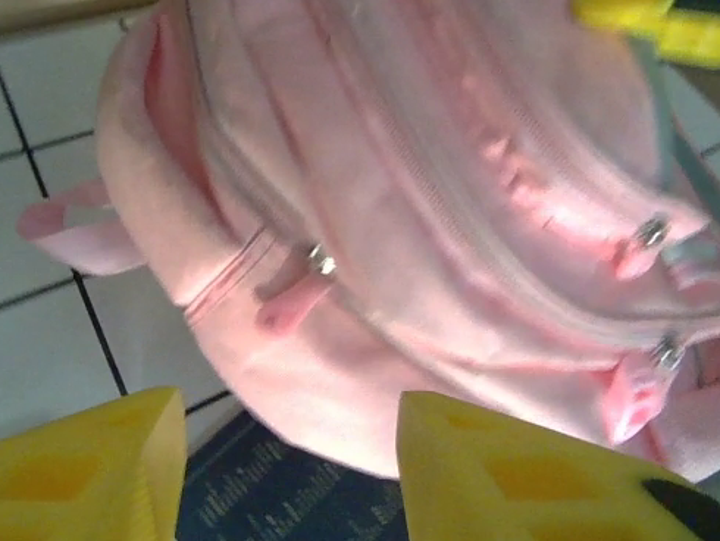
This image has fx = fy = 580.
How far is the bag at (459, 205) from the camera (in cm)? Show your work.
Physical span: about 19.5 cm
Endpoints: (280, 435), (596, 31)
Apparent span = sqrt((596 - 280)^2 + (435 - 31)^2) = 513 px
Depth = focal length * physical span / apparent span = 580 * 19.5 / 513 = 22.0 cm
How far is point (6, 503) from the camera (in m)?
0.060
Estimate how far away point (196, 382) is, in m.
0.333
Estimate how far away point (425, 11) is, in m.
0.219
